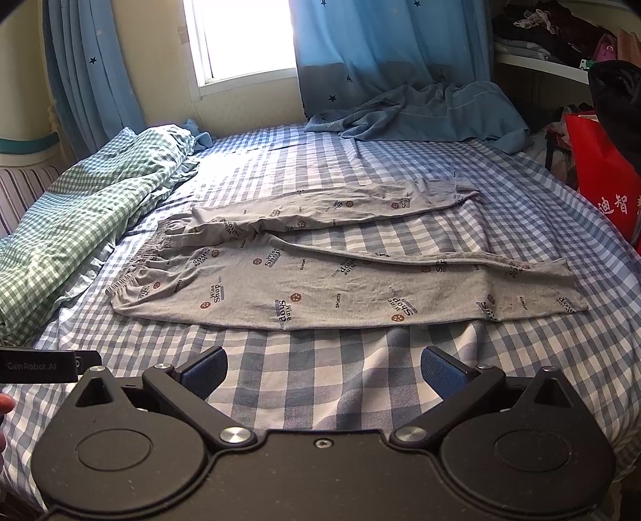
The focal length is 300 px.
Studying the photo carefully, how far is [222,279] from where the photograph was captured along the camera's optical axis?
0.493 metres

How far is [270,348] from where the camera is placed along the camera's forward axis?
37.9cm

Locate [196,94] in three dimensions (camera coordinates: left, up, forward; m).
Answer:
(0.611, 0.872, 1.152)

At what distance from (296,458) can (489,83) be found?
144.4 cm

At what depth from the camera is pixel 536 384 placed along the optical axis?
0.225 ft

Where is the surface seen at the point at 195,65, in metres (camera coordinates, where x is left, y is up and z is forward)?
(0.610, 1.004, 1.065)

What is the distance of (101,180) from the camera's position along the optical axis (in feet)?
2.463

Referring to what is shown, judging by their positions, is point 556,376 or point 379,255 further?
point 379,255

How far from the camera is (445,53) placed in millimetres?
1080

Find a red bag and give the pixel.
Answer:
(605,172)

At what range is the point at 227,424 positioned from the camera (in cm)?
5.9

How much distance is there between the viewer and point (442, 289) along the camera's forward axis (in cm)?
41.3

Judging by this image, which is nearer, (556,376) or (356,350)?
(556,376)

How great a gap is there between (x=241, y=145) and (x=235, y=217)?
2.109 ft

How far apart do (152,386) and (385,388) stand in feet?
0.931

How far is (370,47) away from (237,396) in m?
1.448

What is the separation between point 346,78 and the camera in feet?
3.900

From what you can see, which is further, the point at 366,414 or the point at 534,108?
the point at 534,108
